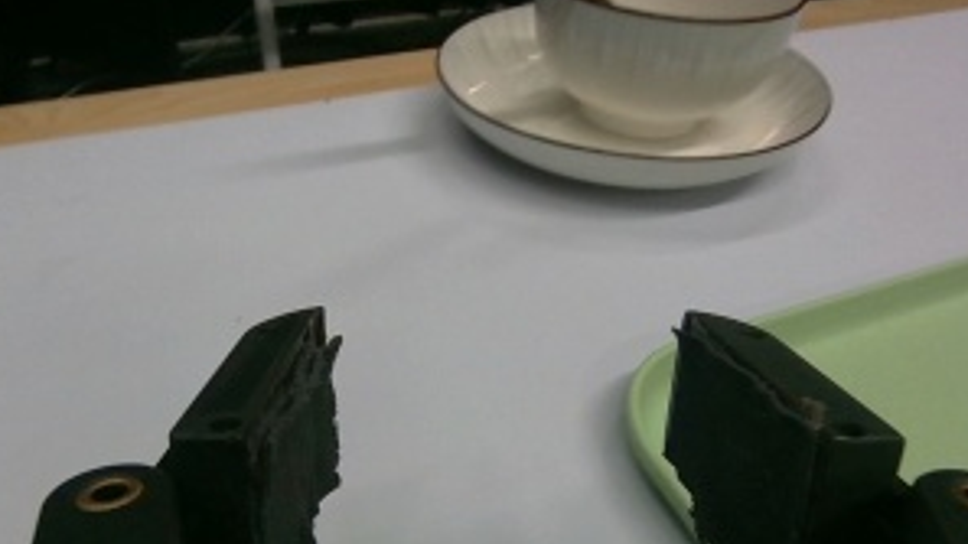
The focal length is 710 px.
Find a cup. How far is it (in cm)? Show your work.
Pixel: (660, 57)
Edges: (539, 45), (787, 45)
Apparent span = 787 - 539 = 248 px
Physical span ~ 10.1 cm
Distance = focal length * physical span / apparent span = 710 * 10.1 / 248 = 28.9 cm
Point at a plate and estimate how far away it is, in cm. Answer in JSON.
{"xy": [510, 102], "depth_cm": 35.7}
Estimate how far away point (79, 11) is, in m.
1.61
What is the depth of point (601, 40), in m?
0.28
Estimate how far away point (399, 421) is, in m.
0.21
